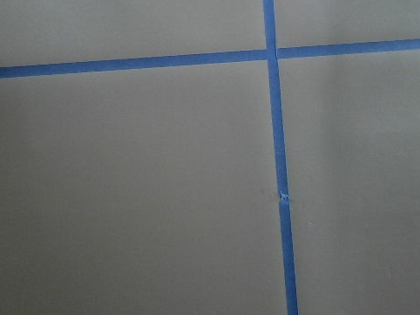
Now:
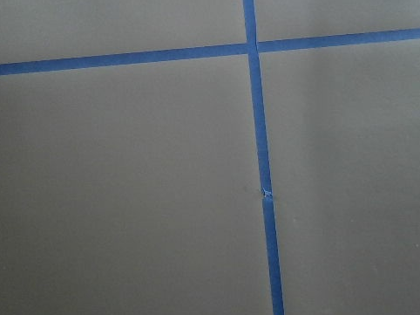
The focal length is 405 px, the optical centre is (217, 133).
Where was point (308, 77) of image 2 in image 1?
[325, 83]
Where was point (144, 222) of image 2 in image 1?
[163, 222]
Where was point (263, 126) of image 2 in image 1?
[281, 131]
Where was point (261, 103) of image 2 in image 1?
[280, 108]
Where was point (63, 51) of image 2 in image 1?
[88, 53]
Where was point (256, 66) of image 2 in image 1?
[275, 72]
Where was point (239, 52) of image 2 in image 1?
[258, 58]
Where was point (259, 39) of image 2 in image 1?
[278, 46]
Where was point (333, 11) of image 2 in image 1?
[351, 20]
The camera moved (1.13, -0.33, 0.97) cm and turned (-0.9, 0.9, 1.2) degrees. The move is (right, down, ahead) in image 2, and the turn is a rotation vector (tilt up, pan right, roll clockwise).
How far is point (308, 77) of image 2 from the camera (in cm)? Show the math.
In image 1: (325, 83)
Lens distortion: small
With the camera's turn undone = (325, 83) rotated by (0.9, -0.9, -1.2) degrees = (317, 75)
Disparity in x = 317 - 308 = 9 px, too small to triangulate
Depth by eye ~ 37.1 cm
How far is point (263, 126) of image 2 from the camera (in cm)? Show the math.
In image 1: (281, 131)
Lens distortion: small
With the camera's turn undone = (281, 131) rotated by (0.9, -0.9, -1.2) degrees = (274, 123)
Disparity in x = 274 - 263 = 11 px
Pixels from centre = 274 - 217 = 57 px
Depth = (focal length * move right - pixels from centre * move ahead) / disparity = (405 * 1.13 - 57 * 0.97) / 11 = (457.65 - 55.29) / 11 = 402.36 / 11 = 36.6 cm
